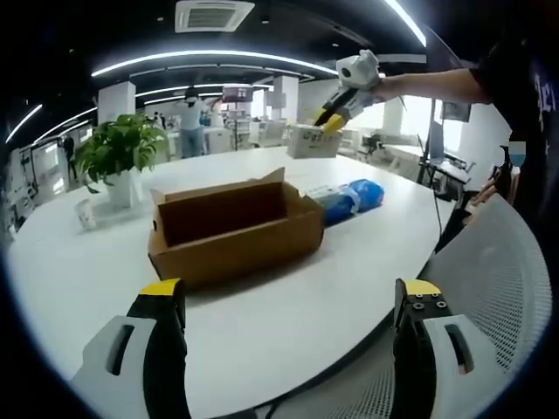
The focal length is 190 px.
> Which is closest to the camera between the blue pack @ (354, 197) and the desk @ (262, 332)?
the desk
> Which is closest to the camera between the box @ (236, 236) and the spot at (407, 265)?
the box @ (236, 236)
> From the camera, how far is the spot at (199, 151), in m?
approximately 2.613m
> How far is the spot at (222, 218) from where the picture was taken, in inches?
approximately 15.0in
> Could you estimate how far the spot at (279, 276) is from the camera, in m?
approximately 0.289m
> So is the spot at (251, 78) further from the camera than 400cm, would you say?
yep
